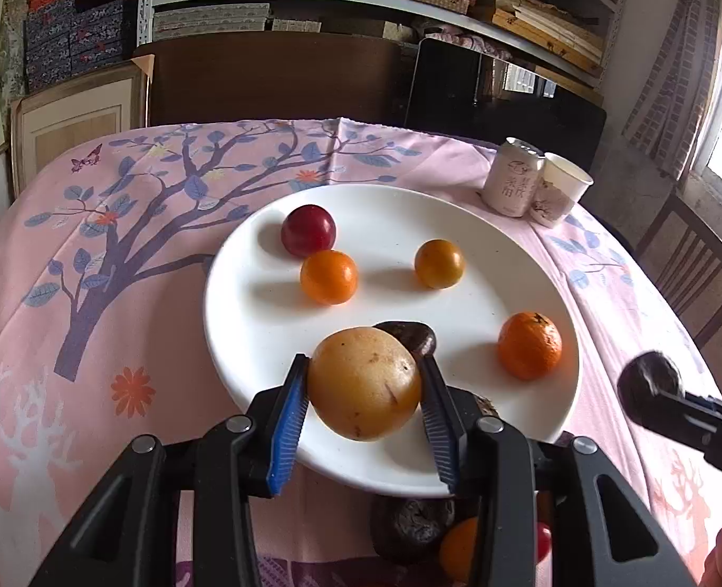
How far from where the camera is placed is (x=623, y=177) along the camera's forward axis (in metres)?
1.032

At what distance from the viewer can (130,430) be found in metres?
0.135

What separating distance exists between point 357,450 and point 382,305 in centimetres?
10.9

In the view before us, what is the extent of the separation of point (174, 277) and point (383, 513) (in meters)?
0.207

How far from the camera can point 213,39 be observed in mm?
693

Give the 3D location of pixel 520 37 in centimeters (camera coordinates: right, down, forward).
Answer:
(59.6, -94.9, 81.3)

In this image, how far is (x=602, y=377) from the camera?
8.43 inches

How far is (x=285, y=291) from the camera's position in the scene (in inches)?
8.57

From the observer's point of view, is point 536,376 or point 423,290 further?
point 423,290

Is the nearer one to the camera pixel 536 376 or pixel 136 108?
pixel 536 376

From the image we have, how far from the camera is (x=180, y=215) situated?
0.860ft

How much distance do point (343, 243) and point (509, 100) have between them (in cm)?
108.0

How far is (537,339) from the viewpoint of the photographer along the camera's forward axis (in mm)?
177

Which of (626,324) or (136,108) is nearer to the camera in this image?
(626,324)

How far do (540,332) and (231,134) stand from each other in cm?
43.9

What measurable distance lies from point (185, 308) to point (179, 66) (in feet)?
3.248

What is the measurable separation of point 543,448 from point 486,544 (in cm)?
4.0

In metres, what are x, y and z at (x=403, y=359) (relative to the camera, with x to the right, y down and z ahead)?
(0.014, 0.022, 0.107)

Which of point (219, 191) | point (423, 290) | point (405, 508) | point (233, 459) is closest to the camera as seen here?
point (233, 459)

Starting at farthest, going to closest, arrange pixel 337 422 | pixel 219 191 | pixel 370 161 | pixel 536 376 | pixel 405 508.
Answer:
pixel 370 161
pixel 219 191
pixel 536 376
pixel 405 508
pixel 337 422

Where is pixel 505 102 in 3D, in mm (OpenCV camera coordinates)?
(518, -679, 931)

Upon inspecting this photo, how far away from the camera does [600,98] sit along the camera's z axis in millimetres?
999

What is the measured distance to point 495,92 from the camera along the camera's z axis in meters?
0.902
